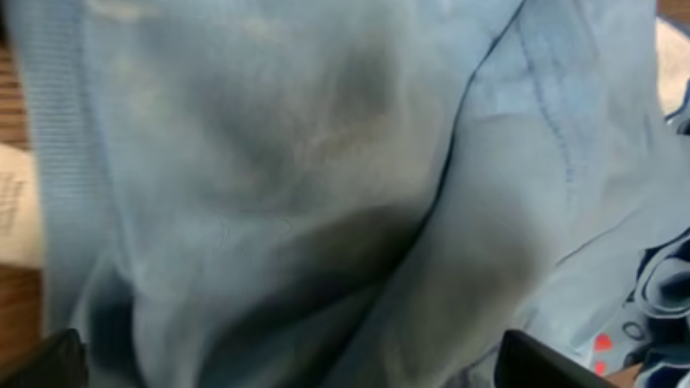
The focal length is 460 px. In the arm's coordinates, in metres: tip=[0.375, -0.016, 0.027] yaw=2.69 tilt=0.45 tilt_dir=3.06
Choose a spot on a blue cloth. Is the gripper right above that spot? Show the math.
Blue cloth: at (368, 167)
Going straight down, the gripper lands at: (252, 295)
Offset right in the picture ≈ 0.032 m
Offset up in the picture ≈ 0.031 m
Picture right, in the arm's axes = (cos(yaw), sin(yaw)) = (cos(2.69), sin(2.69)) = (-0.900, 0.436)
Picture up, in the arm's axes = (-sin(yaw), cos(yaw)) = (-0.436, -0.900)
Move = offset right * picture right + offset up * picture up = 0.032 * (-0.900, 0.436) + 0.031 * (-0.436, -0.900) = (-0.042, -0.014) m
Target = tip + move = (0.375, -0.016) + (-0.042, -0.014) = (0.333, -0.030) m
Length of the move = sqrt((-0.042)^2 + (-0.014)^2) = 0.044 m
Lined up (within 0.02 m)? 0.044 >= 0.02, so no
